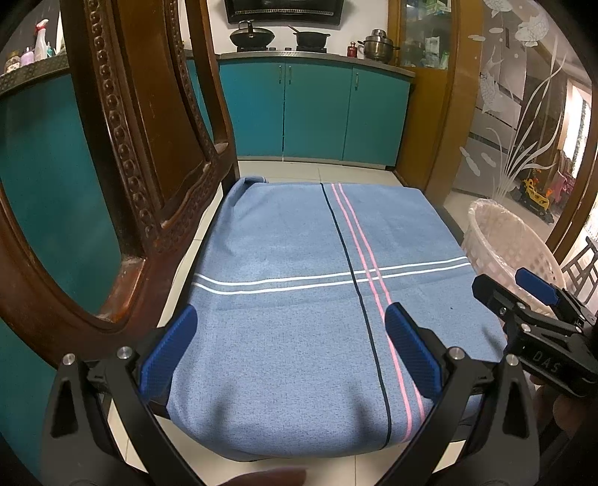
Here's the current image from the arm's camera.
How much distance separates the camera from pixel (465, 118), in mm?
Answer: 730 mm
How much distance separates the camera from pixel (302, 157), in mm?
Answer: 1541 mm
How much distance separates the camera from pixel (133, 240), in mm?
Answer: 147 mm
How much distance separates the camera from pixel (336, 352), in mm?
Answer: 197 mm
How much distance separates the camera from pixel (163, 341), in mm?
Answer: 74 mm
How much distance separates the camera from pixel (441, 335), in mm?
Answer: 199 mm
